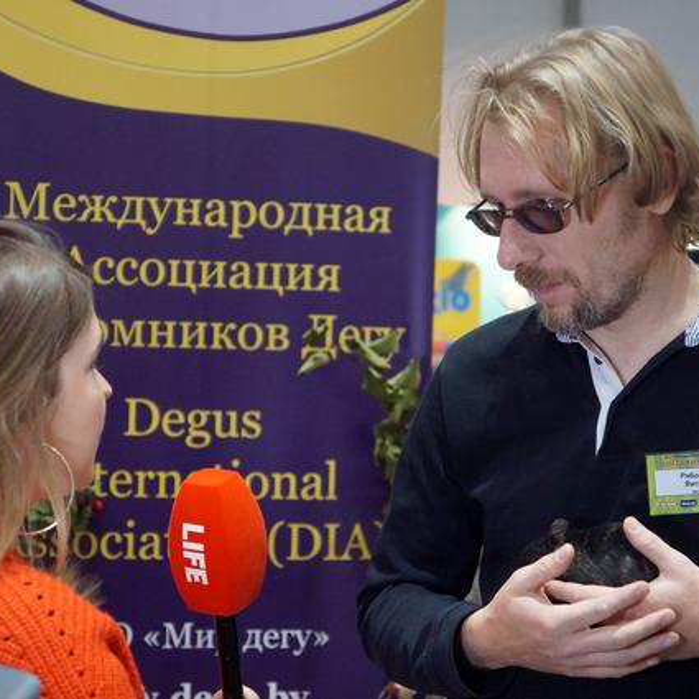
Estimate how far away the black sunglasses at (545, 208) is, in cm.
156.3
